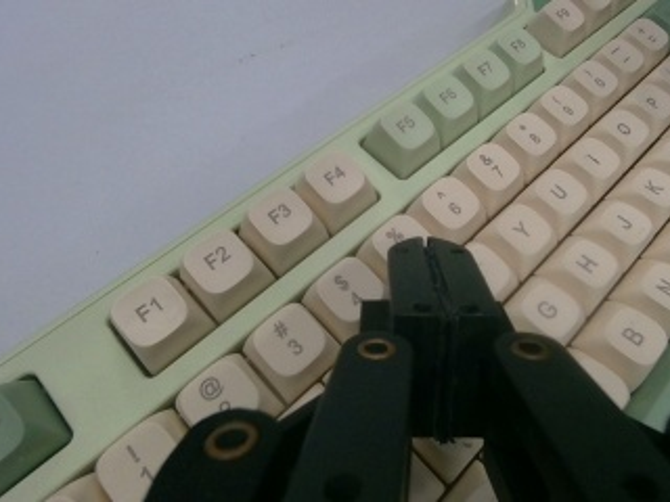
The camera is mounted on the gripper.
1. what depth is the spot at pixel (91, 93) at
0.208 metres.
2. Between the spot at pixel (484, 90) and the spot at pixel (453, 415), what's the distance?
0.110 metres.
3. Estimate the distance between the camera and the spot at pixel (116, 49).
0.223 metres.
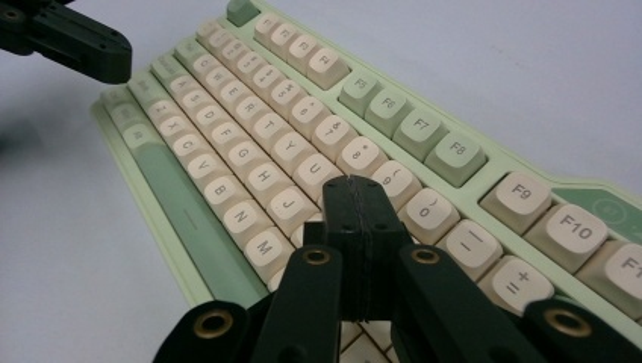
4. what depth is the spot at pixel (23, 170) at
0.227 metres.
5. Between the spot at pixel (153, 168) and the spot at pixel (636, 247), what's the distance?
0.197 metres.
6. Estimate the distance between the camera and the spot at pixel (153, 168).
0.169 metres.
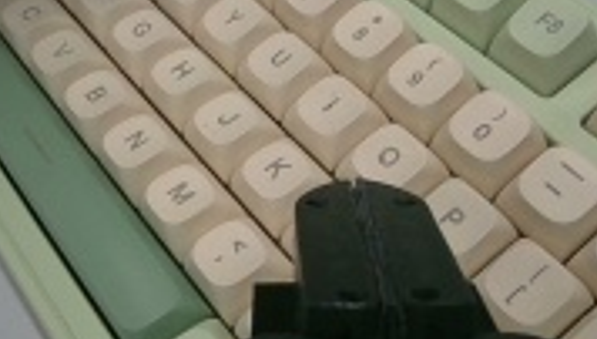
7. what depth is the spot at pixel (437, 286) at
0.080 metres.
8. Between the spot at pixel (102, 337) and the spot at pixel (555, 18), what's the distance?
0.116 metres.
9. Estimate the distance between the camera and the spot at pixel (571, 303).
0.130 metres.
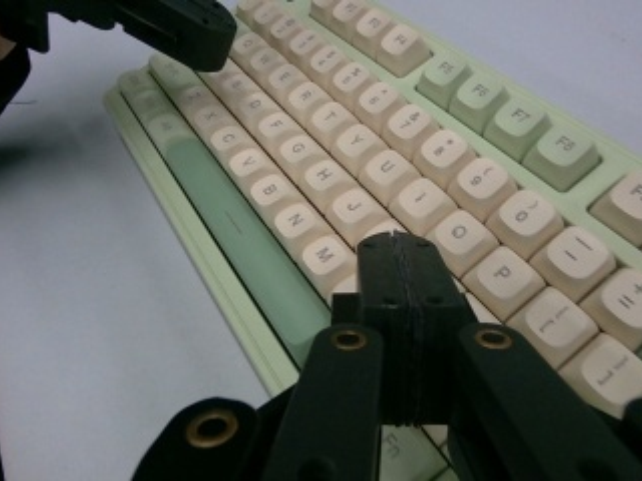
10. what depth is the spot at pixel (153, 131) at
0.207 metres.
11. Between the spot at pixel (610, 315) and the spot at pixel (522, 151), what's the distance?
0.062 metres.
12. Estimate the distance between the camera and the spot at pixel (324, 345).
0.067 metres.
